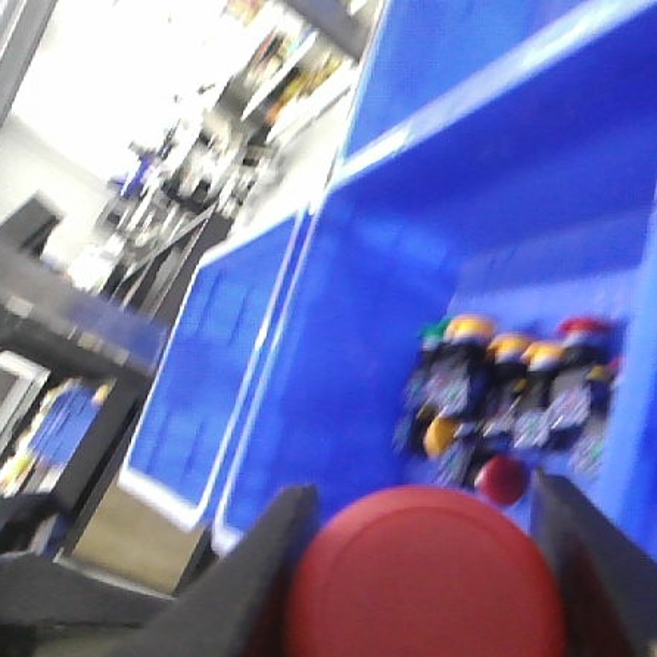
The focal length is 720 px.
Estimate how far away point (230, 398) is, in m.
1.069
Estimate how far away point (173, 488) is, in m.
1.023
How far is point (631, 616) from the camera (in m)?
0.075
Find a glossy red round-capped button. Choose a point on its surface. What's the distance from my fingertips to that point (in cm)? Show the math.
Where the fingertips would meet: at (429, 535), depth ≈ 11.7 cm
Glossy red round-capped button: at (423, 603), depth ≈ 9.3 cm
Forward = object depth − fingertip depth = 9.3 − 11.7 = -2.4 cm
Right of the fingertips ≈ -0.1 cm
Down from the fingertips ≈ 0.2 cm
Distance = √(forward² + right² + down²) = √((-2.4)² + (-0.1)² + 0.2²) = 2.4 cm
